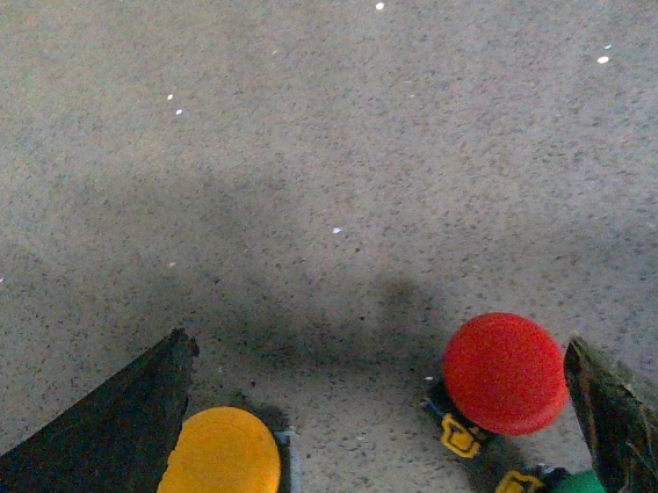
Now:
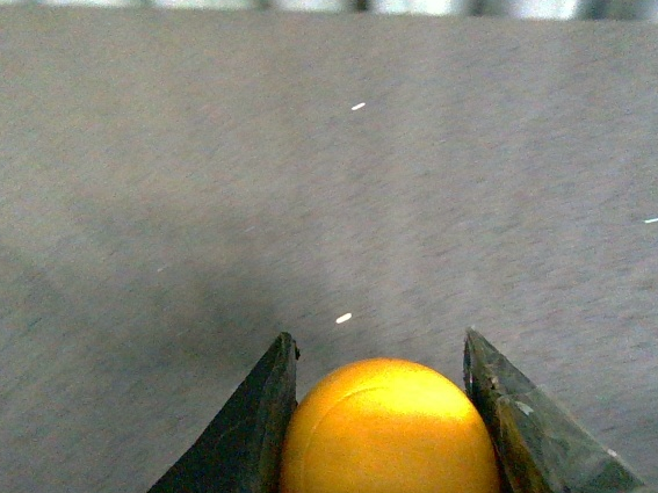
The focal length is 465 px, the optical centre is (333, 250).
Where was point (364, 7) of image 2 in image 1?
out of view
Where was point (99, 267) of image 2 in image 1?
[25, 166]
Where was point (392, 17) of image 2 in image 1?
out of view
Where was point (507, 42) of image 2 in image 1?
out of view
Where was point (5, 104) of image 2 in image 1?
out of view
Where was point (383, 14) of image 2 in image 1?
out of view
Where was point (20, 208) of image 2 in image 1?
out of view
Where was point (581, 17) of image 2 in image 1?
out of view
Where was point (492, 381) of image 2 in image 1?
on the gripper
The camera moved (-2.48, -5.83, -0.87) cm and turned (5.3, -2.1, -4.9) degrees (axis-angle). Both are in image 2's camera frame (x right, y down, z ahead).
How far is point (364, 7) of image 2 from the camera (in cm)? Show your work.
Match in image 1: out of view, so can't triangulate
Estimated depth: about 52.3 cm
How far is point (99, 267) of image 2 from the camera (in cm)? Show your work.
Match in image 1: (25, 166)
Lens distortion: small
With the camera's turn undone = (25, 166) rotated by (-5.3, 2.1, 4.9) degrees = (59, 187)
Parallax in y = 187 - 267 = -80 px
Pixels from centre = 187 - 250 = -63 px
Depth = (focal length * move down - pixels from centre * move ahead) / parallax = (465 * (-5.83) - (-63) * (-0.87)) / (-80) = (-2710.95 - 54.81) / (-80) = -2765.76 / (-80) = 34.6 cm
